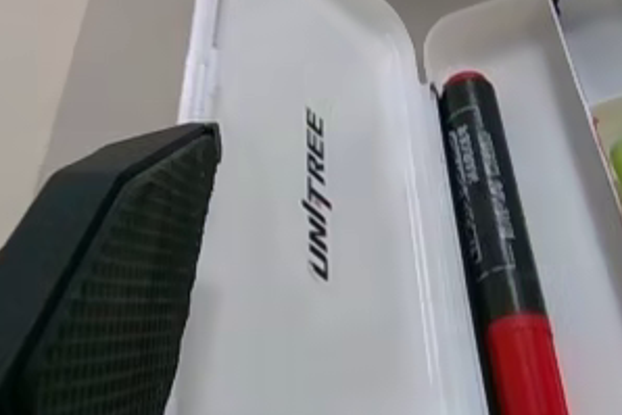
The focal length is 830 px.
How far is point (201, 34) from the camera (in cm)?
17.5
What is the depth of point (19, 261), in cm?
6.4
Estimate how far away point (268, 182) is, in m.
0.173
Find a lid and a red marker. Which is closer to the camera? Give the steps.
Lid: at (293, 286), depth ~ 16.4 cm
Red marker: at (501, 265), depth ~ 21.6 cm
Compare the depths: 16.4 < 21.6
Closer to the camera: lid
